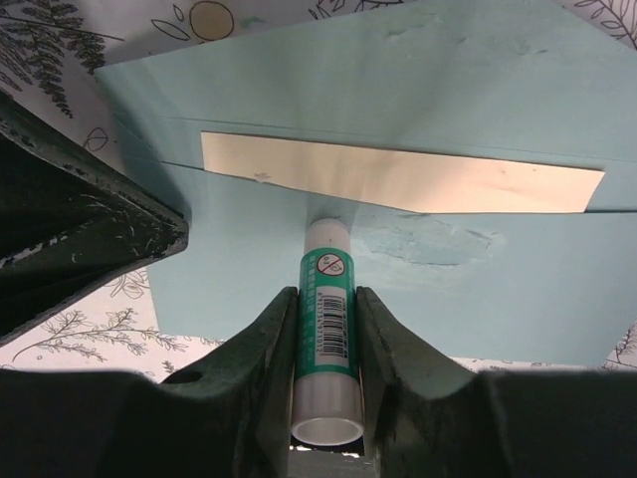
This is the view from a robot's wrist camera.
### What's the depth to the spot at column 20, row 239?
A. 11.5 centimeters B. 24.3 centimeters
A

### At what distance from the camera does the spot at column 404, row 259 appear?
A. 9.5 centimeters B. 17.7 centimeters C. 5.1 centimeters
B

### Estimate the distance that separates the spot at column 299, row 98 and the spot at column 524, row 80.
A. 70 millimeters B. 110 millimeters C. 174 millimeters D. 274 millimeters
A

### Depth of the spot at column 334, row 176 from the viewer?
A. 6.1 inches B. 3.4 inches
A

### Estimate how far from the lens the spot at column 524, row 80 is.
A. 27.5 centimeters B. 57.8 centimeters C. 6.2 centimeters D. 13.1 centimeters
D

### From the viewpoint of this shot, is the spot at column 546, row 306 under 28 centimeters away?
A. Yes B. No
A

